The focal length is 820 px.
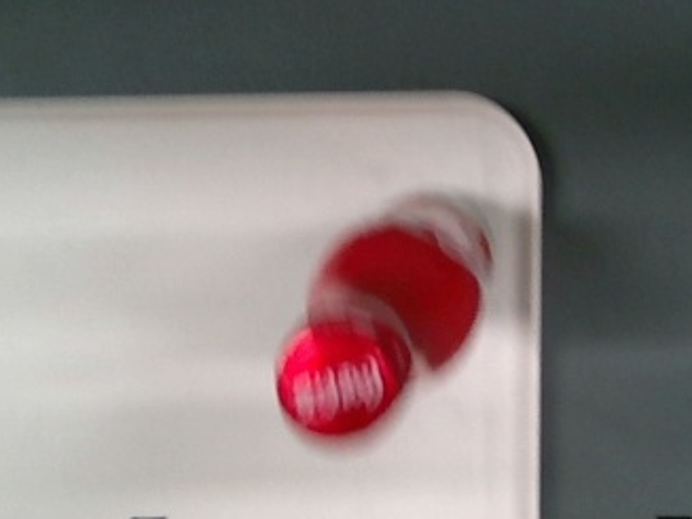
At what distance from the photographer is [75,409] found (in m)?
0.39

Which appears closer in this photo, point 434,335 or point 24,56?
point 434,335

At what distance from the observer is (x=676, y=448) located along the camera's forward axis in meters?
0.34

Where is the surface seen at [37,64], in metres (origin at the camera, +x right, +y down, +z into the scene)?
(-0.131, -0.083, 0.366)

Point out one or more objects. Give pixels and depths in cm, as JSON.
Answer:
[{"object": "tray", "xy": [24, 339], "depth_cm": 39.0}, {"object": "bottle", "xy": [384, 323], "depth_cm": 18.6}]

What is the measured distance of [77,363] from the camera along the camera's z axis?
387 millimetres

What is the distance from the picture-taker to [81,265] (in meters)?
0.38

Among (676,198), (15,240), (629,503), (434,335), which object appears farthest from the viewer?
(15,240)

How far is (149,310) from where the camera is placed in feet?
1.23

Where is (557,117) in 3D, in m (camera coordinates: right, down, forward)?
(0.087, -0.059, 0.328)

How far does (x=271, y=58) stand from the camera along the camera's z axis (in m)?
0.35

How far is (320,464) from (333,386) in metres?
0.21

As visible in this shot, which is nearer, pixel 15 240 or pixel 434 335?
pixel 434 335

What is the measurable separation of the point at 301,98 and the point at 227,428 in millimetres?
151

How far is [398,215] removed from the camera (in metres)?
0.35

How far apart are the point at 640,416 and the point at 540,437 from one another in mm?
44

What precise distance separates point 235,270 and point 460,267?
14.3 centimetres

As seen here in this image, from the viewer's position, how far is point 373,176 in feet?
1.14
